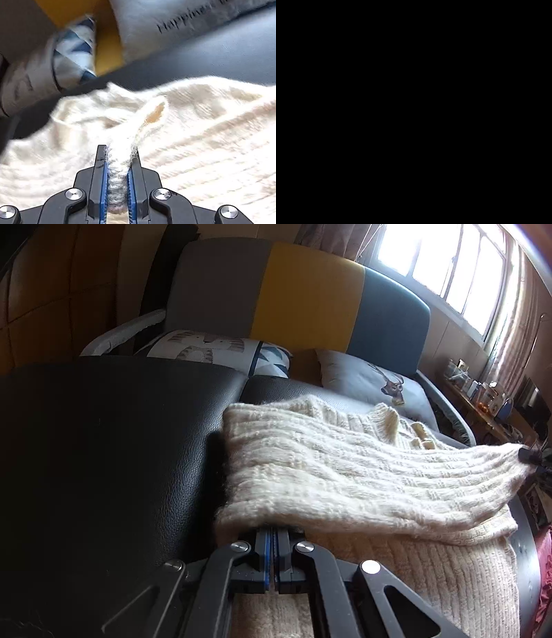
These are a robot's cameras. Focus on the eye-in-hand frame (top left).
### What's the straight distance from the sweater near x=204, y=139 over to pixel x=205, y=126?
0.5 inches

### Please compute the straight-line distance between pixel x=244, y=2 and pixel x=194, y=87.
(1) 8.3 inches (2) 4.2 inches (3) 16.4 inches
3

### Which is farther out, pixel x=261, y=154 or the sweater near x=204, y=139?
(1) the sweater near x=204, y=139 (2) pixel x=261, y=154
1

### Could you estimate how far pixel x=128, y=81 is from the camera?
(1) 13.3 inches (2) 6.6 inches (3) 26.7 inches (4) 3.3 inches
1

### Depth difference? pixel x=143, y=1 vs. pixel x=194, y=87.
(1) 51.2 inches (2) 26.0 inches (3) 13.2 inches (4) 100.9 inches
3

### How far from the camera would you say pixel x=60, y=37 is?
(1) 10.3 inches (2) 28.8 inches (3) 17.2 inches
2

